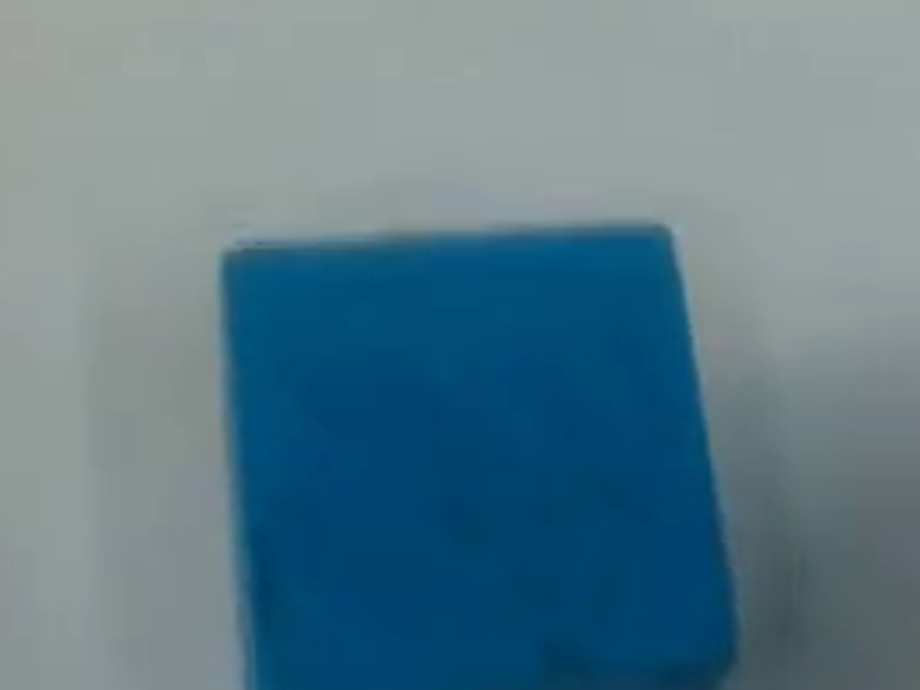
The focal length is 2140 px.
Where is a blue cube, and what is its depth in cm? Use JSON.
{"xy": [487, 579], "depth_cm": 21.8}
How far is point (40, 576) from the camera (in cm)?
26.7
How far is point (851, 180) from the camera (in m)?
0.294
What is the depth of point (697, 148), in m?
0.294
